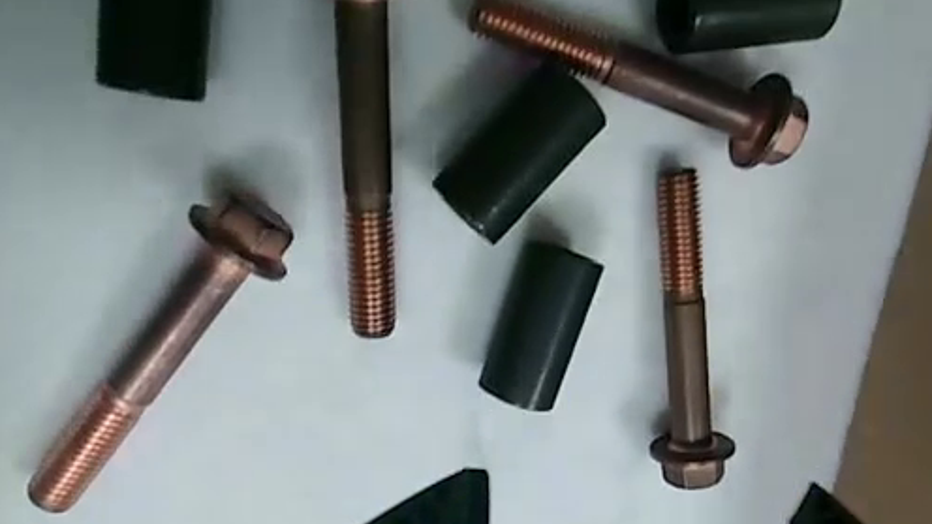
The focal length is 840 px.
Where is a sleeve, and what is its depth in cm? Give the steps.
Location: (542, 318)
Opposite edges: (509, 404), (566, 249)
Apparent span = sqrt((566 - 509)^2 + (404 - 249)^2) = 165 px
Physical span: about 3.5 cm
Distance from the camera = focal length * physical span / apparent span = 840 * 3.5 / 165 = 17.8 cm
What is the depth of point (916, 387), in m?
0.214
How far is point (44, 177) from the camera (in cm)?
15.6
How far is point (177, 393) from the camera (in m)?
0.174
